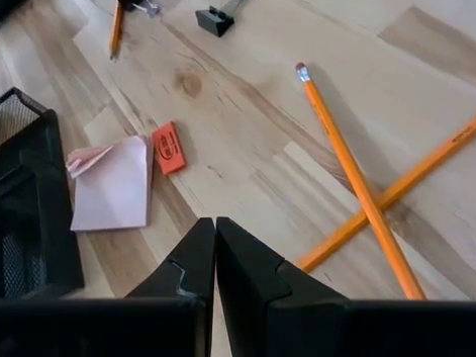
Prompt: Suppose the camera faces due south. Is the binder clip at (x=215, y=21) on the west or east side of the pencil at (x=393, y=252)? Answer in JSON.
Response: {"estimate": "east"}

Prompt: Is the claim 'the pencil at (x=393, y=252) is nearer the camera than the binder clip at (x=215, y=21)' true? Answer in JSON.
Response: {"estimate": "yes"}

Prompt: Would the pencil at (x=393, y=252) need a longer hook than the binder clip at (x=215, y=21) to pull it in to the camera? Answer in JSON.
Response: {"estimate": "no"}

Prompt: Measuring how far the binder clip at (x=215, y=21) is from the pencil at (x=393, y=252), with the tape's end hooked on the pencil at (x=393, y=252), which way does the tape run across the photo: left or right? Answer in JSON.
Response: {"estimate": "left"}

